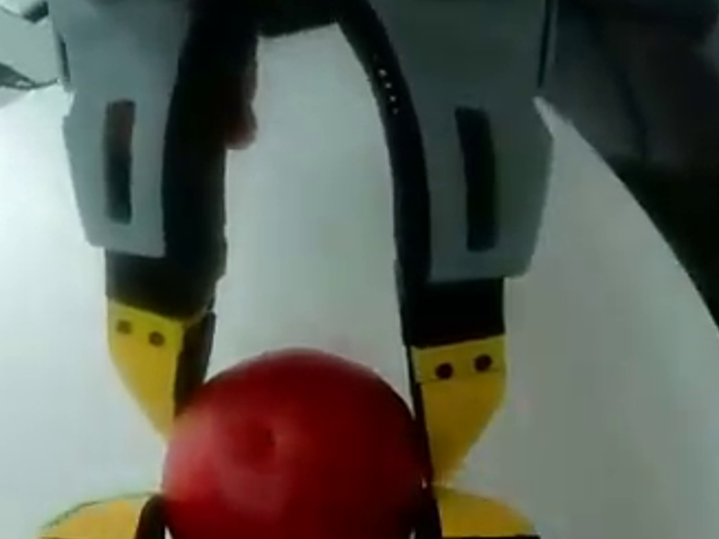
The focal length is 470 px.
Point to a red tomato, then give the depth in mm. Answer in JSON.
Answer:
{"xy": [295, 474], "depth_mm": 94}

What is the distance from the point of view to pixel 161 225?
93mm

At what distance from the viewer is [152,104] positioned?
81 mm

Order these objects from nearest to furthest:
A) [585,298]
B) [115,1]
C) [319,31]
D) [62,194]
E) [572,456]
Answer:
[115,1], [572,456], [585,298], [62,194], [319,31]

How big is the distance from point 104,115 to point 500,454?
0.151m

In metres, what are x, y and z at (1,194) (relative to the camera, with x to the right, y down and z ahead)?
(-0.276, -0.066, 0.283)

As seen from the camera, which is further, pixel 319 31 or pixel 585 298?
pixel 319 31

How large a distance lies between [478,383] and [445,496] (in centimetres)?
2.9

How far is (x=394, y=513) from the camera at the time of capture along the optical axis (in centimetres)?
9.9

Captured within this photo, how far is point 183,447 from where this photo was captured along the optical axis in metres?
0.103

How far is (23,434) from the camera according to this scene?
158 mm

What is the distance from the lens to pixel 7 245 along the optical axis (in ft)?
0.789

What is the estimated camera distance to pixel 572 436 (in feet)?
0.474

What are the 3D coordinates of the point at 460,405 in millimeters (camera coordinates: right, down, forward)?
(25, 32, 108)

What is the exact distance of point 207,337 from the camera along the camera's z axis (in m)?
0.120

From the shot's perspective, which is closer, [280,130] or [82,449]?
[82,449]

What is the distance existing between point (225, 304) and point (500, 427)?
0.122 m

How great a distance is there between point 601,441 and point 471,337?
3.39 inches
